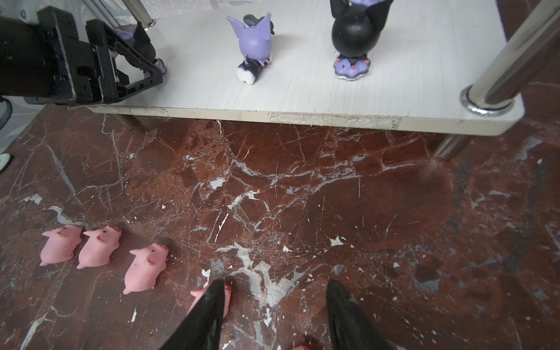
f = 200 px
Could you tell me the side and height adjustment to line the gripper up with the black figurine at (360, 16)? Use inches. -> right by 2.5 in, then up by 4.8 in
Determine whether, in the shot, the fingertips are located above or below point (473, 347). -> above
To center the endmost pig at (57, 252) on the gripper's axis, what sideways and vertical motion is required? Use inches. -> left by 10.8 in, then down by 4.0 in
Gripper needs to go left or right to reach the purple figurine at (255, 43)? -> left
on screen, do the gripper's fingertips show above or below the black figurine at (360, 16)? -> below
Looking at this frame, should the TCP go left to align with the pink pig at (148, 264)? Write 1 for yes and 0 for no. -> 1
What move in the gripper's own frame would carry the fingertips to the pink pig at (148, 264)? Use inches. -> left by 5.1 in, then down by 3.0 in, then forward by 3.1 in
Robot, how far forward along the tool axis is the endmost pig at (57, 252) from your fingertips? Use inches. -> 4.6 in
